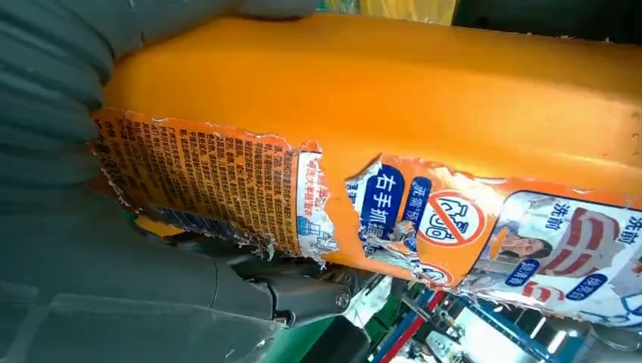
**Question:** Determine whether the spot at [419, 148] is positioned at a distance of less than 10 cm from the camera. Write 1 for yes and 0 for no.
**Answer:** 1

